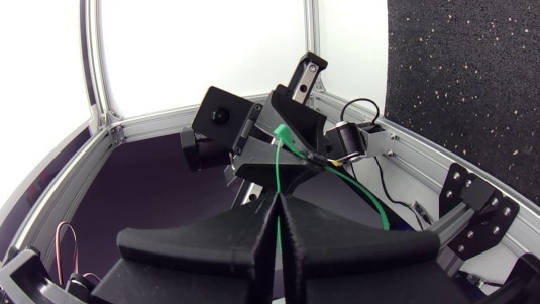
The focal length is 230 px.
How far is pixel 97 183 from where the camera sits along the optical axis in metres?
2.154

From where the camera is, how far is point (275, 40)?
725mm

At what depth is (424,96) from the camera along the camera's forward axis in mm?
363

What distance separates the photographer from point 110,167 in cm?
251.7

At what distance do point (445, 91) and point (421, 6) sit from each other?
0.555 feet

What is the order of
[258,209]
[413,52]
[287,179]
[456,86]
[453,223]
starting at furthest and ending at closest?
[413,52] > [456,86] > [453,223] > [287,179] > [258,209]

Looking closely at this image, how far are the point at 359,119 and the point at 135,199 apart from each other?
2.165 m

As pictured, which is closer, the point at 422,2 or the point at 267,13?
the point at 422,2

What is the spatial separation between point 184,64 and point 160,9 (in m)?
0.207

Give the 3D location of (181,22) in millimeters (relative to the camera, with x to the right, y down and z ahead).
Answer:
(-290, -406, 610)

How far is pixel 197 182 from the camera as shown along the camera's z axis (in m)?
2.262

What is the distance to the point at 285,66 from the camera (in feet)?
2.545

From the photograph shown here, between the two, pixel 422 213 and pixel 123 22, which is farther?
pixel 123 22

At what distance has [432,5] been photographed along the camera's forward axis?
269 millimetres

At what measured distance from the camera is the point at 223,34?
26.35 inches

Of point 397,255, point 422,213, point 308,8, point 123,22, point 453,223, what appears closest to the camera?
point 397,255

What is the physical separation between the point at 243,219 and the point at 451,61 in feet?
1.371

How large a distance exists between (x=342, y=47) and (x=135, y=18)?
66.4 centimetres

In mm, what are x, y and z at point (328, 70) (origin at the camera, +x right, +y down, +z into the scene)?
(194, -272, 713)

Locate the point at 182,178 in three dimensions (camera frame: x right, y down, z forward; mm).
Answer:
(-943, 290, 2336)

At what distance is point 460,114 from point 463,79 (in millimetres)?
62

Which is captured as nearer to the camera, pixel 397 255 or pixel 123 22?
pixel 397 255

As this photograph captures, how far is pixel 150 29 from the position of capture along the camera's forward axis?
58.8 cm
